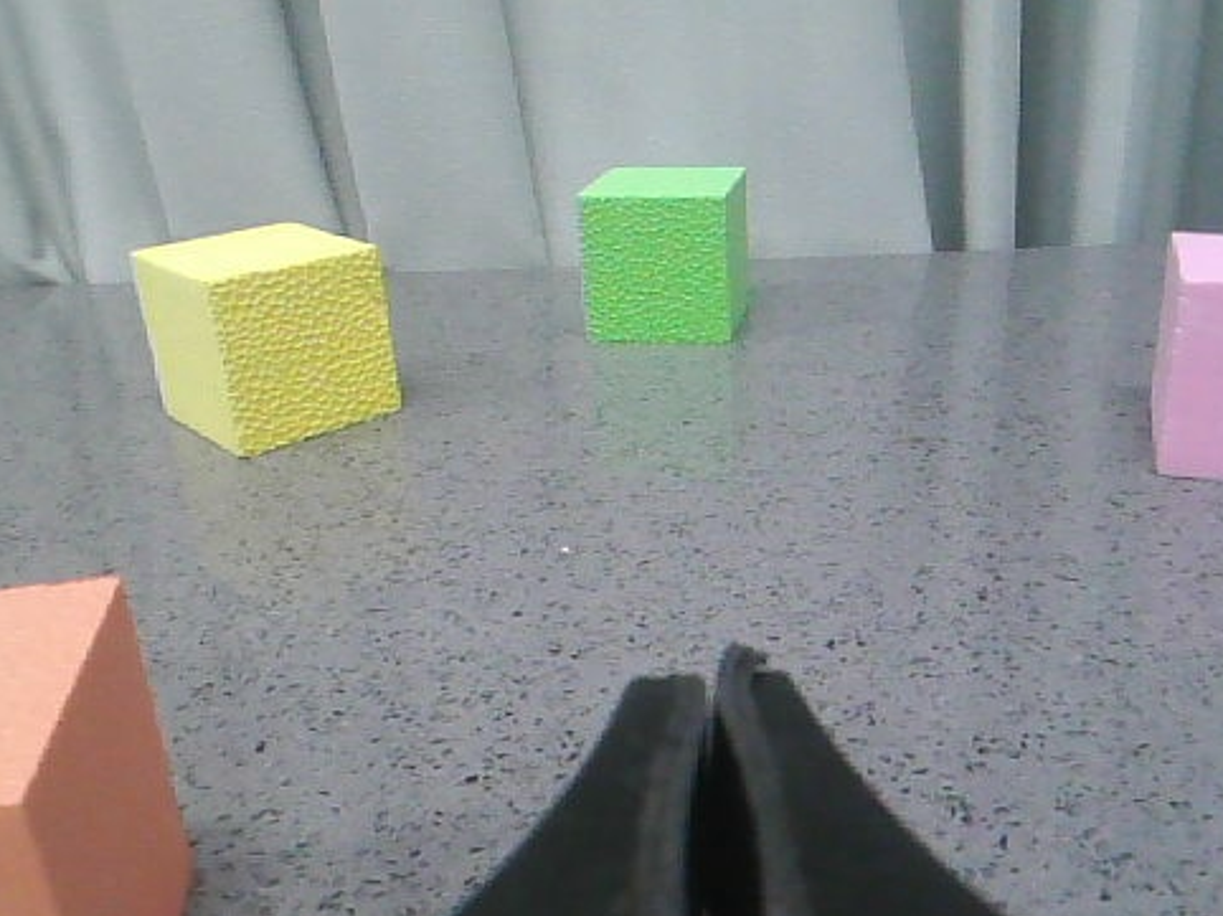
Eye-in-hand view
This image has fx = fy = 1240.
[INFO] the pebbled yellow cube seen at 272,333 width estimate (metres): 0.08
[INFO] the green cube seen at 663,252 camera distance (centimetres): 49
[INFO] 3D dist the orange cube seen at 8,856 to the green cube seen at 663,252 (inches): 15
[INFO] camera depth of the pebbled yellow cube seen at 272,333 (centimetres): 40
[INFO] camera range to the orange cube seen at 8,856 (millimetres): 154
